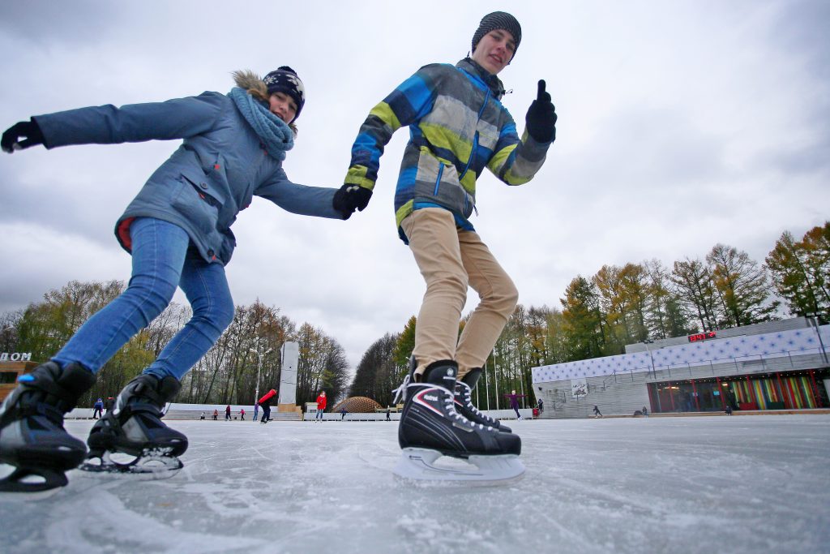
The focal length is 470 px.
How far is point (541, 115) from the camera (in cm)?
165.4
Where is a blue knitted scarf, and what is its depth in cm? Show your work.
Position in the image: (264, 124)
Opposite edges: (233, 88), (287, 150)
Size in pixels = √((287 - 233)² + (150 - 88)²) = 82 px
True size ≈ 28.9 cm
Depth = focal length · true size / size in pixels = 470 · 28.9 / 82 = 165.6 cm
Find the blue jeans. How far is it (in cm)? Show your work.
Position in the image: (151, 299)
Opposite edges: (87, 367), (203, 261)
Size in pixels = √((203 - 87)² + (367 - 261)²) = 157 px
True size ≈ 43.4 cm
Depth = focal length · true size / size in pixels = 470 · 43.4 / 157 = 129.9 cm
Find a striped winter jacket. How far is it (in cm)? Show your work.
Position in the image: (445, 139)
Opposite edges: (352, 156), (549, 143)
Size in pixels = √((549 - 352)² + (156 - 143)²) = 197 px
True size ≈ 72.4 cm
Depth = focal length · true size / size in pixels = 470 · 72.4 / 197 = 172.7 cm
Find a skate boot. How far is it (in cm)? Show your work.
Position in the image: (449, 435)
Opposite edges: (400, 389), (502, 483)
Size in pixels = √((502 - 400)² + (483 - 389)²) = 139 px
True size ≈ 35.8 cm
Depth = focal length · true size / size in pixels = 470 · 35.8 / 139 = 121.1 cm
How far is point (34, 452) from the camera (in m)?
0.901
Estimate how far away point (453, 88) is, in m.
1.741
